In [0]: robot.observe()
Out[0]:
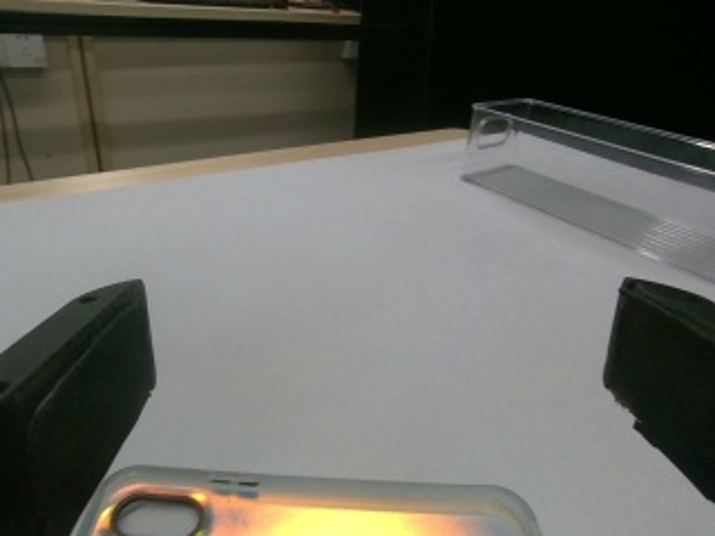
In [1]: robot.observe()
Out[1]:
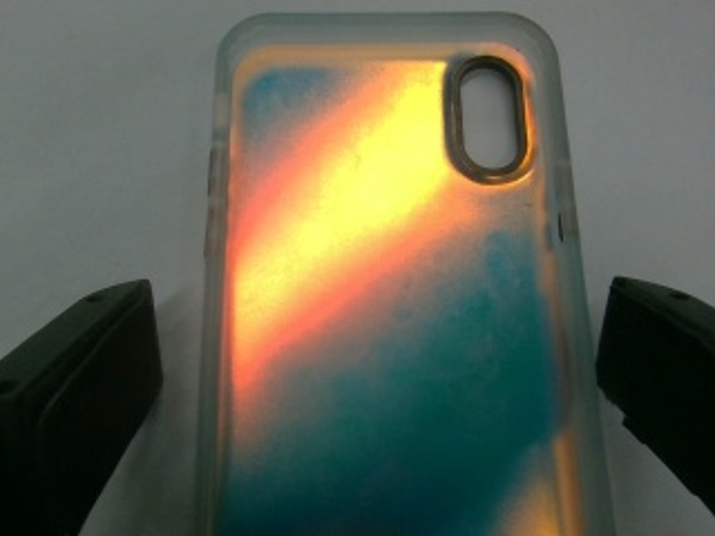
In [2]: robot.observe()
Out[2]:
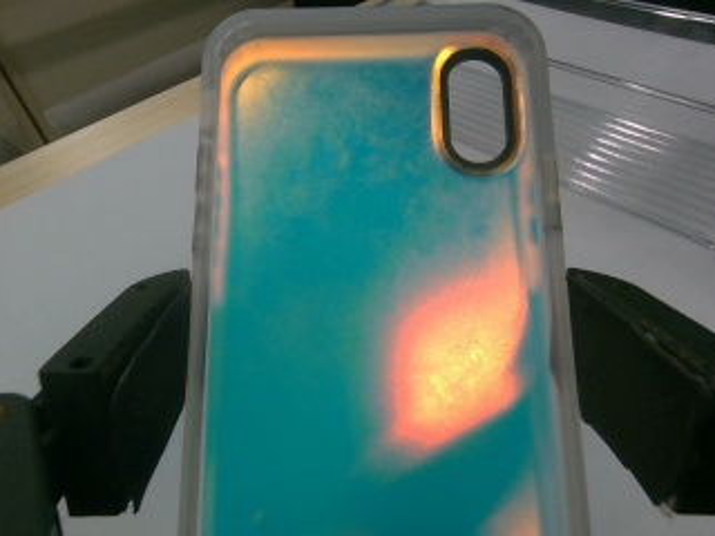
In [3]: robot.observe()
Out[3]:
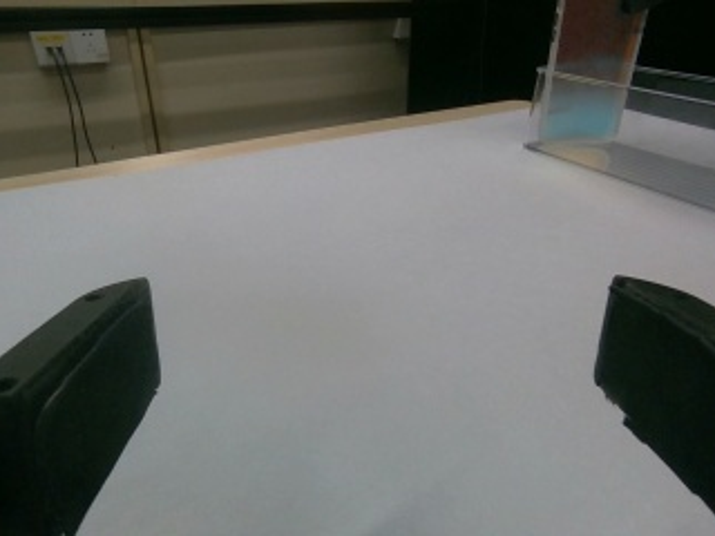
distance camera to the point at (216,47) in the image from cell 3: 141.1 cm
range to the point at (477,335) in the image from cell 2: 8.5 cm
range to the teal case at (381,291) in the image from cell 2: 8.6 cm
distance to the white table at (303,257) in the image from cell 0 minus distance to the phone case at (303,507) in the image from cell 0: 15.2 cm
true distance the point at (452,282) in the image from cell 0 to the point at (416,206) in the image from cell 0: 12.1 cm
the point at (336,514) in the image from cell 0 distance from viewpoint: 17.3 cm
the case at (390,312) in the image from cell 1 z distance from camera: 11.2 cm
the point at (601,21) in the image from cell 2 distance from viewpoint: 45.6 cm
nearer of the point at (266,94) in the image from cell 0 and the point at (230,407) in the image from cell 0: the point at (230,407) in the image from cell 0
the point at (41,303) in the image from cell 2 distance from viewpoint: 26.2 cm
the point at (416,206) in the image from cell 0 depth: 42.3 cm
